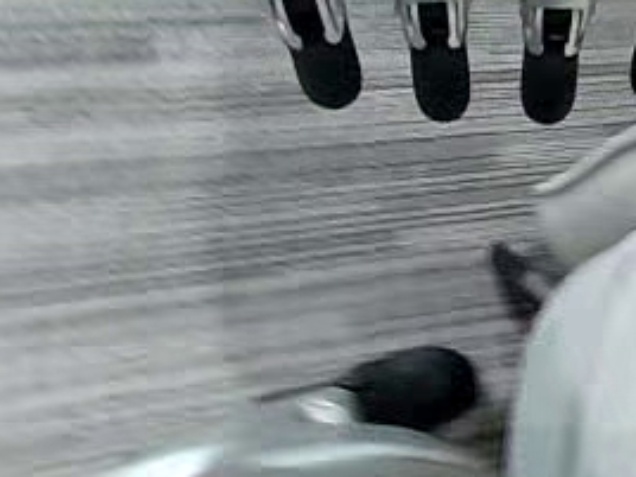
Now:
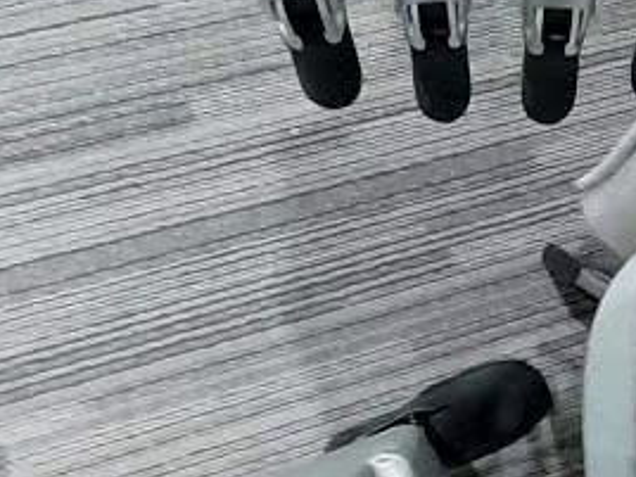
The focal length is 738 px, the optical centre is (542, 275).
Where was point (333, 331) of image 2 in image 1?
[268, 295]
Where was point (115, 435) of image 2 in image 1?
[24, 369]
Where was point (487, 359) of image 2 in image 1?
[419, 344]
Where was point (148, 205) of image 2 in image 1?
[94, 135]
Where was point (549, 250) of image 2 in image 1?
[497, 248]
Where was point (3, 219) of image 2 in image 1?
out of view
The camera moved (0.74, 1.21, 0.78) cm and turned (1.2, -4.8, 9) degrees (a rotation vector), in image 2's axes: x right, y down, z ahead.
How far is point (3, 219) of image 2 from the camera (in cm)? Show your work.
In image 1: out of view, so can't triangulate
Depth by eye ≈ 55.8 cm
